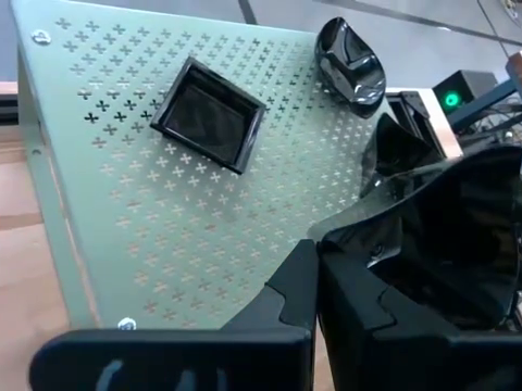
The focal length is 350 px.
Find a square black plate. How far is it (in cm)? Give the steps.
Position in the image: (210, 114)
Edges: (170, 91), (255, 137)
Size in the image = √((255 - 170)² + (137 - 91)²) = 97 px
Physical size ≈ 6.1 cm
Distance from the camera = focal length × physical size / size in the image = 350 × 6.1 / 97 = 22.0 cm
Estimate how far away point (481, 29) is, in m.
3.214
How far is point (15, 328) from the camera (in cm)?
26.2
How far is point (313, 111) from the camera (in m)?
0.304
